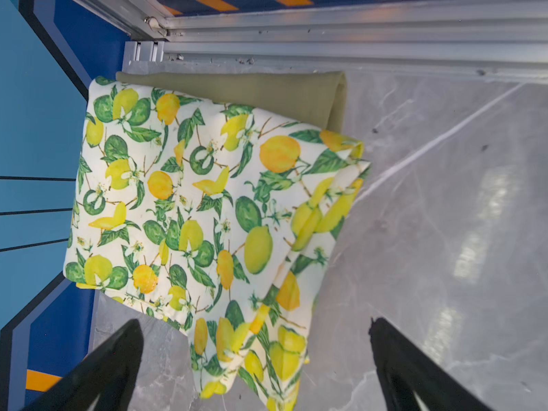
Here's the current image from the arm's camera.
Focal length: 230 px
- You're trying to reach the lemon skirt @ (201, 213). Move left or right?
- left
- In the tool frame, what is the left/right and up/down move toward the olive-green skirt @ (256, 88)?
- left: 0.2 cm, up: 8.1 cm
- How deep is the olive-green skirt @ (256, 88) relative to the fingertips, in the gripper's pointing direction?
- about 12.3 cm
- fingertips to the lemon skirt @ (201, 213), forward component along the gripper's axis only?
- about 8.3 cm
